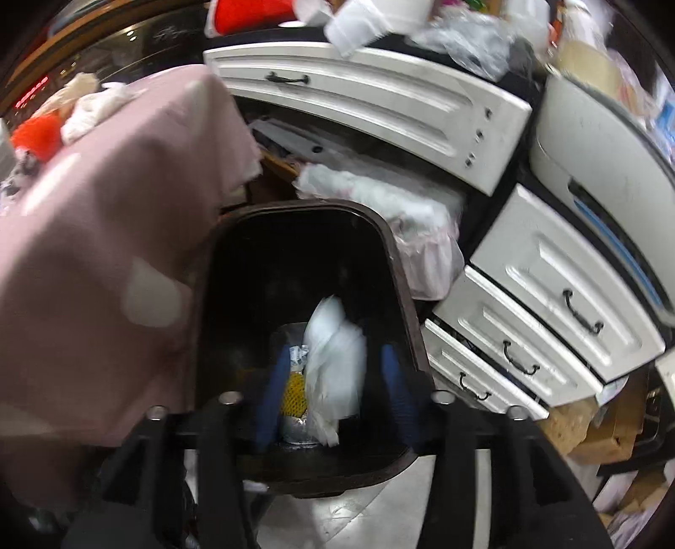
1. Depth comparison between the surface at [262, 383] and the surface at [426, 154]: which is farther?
surface at [426, 154]
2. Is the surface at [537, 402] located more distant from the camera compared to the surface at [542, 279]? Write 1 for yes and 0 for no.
1
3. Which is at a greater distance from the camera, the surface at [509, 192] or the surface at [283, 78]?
surface at [283, 78]
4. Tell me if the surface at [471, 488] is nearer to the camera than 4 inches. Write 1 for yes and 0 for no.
1
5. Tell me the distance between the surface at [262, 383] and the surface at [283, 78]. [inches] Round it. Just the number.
18
